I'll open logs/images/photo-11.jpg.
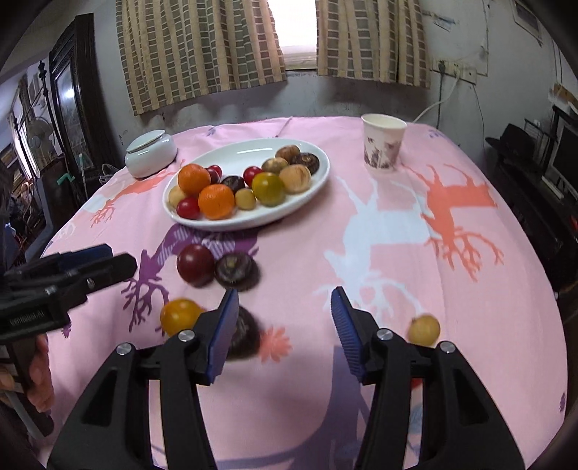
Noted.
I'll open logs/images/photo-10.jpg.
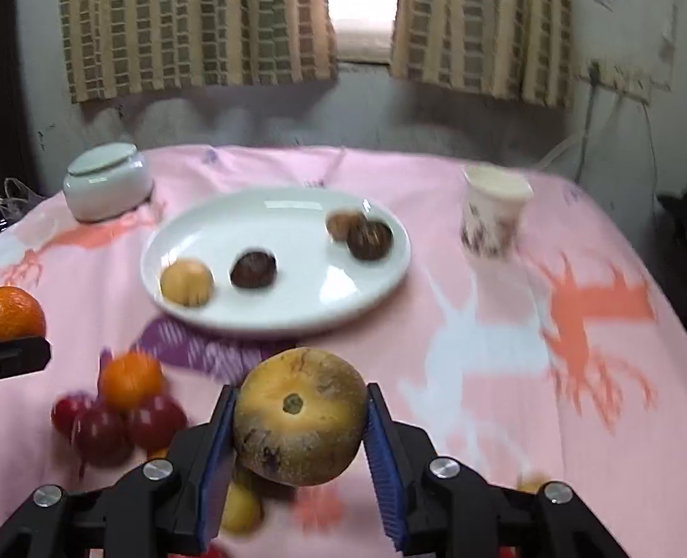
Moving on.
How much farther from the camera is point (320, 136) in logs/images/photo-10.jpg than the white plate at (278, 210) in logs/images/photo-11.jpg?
85.4 cm
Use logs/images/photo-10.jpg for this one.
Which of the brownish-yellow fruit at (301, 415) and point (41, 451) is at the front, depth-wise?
The brownish-yellow fruit at (301, 415)
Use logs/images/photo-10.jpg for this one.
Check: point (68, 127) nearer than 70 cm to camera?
No
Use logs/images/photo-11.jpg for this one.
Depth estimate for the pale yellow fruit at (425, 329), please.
13.3 cm
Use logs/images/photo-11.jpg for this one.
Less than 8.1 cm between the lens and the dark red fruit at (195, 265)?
No
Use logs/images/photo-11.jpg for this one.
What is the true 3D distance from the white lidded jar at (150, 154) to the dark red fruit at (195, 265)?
37.3 cm
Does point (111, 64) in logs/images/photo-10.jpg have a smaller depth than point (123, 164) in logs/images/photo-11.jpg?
Yes
